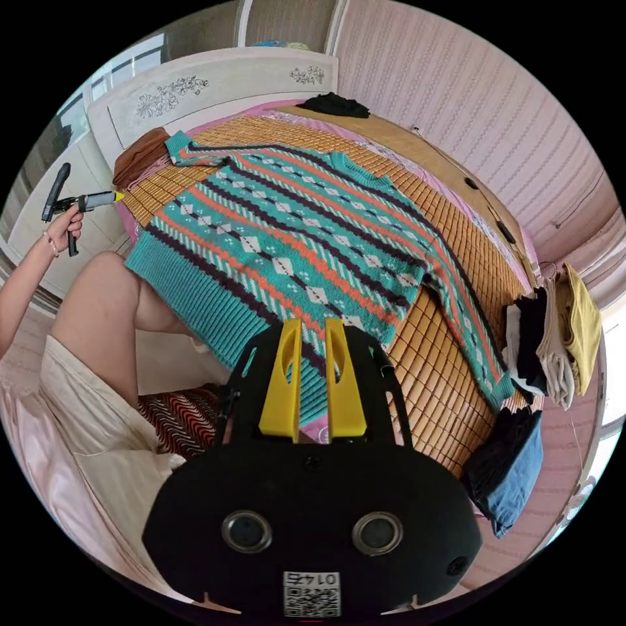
1. Compared with the spot at pixel <229, 192>, is the spot at pixel <199, 245> farther from the camera? (yes/no)
No
2. Let me know the depth of the spot at pixel <429, 276>. Measure in inches.
Around 15.7 inches.
3. depth of the spot at pixel <165, 244>
Measure in inches.
13.4 inches.
4. Tell me how far into the scene the spot at pixel <445, 443> sits, measured from the camera. Measure in inches.
I'd say 12.7 inches.
5. Length of the straight line joining the spot at pixel <165, 244> and the spot at pixel <429, 276>? Measure in inches.
I get 26.2 inches.
6. how far away is the spot at pixel <233, 291> from the spot at pixel <199, 245>
Measure in inches.
It's about 6.2 inches.
7. Work out how far the spot at pixel <233, 291> is from the camera's viewpoint. Measure in inches.
Depth: 13.0 inches.
